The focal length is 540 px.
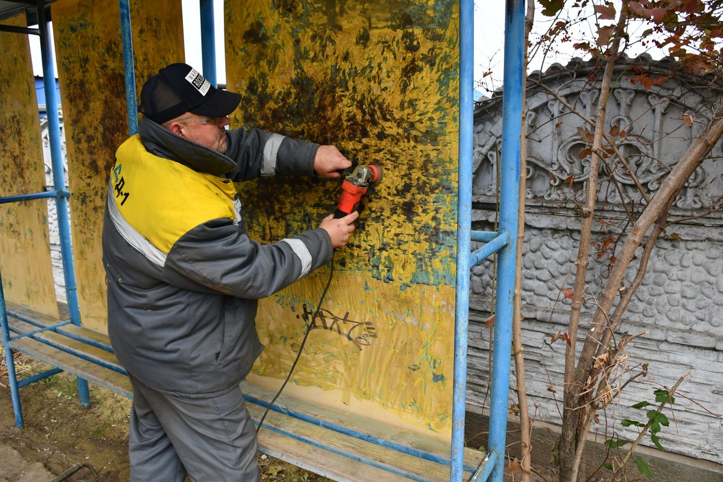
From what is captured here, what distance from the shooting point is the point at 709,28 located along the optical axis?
87.4 inches

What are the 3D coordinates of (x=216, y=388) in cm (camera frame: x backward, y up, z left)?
(-215, -59, 58)

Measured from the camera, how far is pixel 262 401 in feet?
8.94

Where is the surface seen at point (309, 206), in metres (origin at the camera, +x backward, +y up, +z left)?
(-2.48, 0.16, 0.24)

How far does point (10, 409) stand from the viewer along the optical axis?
4180 millimetres

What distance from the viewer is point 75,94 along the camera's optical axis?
344cm

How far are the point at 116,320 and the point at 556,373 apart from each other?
2404 mm

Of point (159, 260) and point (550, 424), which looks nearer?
point (159, 260)

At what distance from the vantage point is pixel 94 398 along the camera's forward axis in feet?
13.9

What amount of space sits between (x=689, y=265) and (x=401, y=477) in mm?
1823

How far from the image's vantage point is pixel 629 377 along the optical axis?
2.95m

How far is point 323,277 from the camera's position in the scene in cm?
251

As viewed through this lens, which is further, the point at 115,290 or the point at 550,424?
the point at 550,424

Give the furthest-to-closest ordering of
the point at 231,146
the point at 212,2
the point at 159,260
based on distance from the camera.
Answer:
1. the point at 212,2
2. the point at 231,146
3. the point at 159,260

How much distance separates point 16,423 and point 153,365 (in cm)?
259

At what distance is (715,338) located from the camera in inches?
107

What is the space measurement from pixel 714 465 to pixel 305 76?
289 cm

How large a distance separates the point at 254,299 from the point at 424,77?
1.10m

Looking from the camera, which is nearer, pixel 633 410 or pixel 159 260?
pixel 159 260

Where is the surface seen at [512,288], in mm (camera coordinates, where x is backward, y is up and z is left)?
(-2219, -198, -626)

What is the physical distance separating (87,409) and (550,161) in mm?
3772

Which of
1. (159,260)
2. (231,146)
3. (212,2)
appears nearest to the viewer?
(159,260)

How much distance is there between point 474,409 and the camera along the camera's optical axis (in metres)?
3.50
